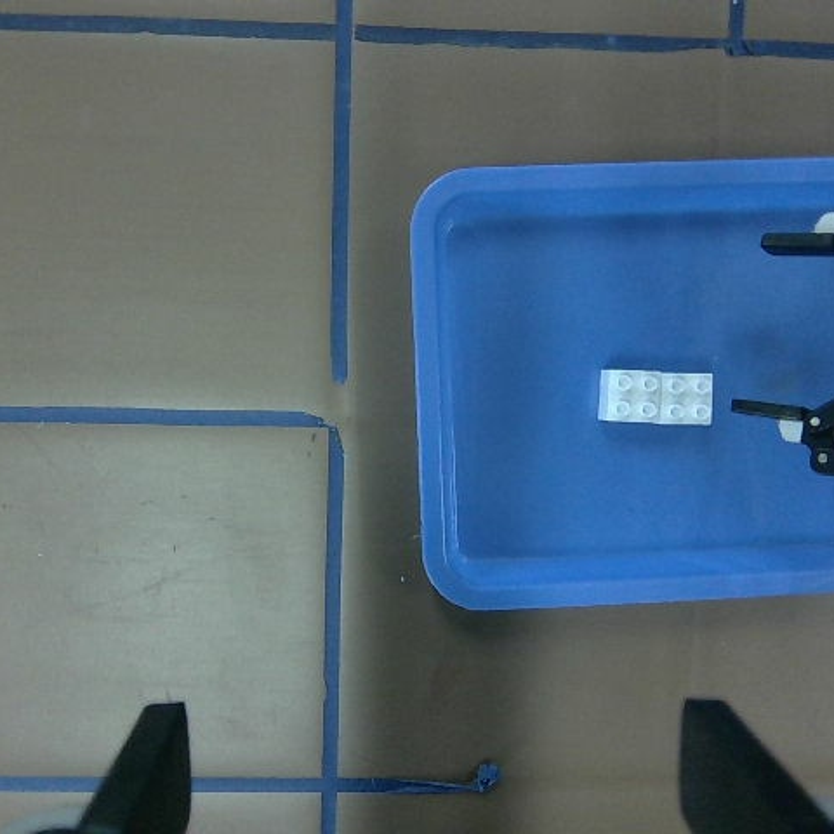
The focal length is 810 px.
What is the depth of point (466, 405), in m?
0.52
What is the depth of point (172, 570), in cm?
51.7
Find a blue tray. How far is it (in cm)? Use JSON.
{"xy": [558, 273], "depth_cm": 51.1}
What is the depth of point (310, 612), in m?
0.52
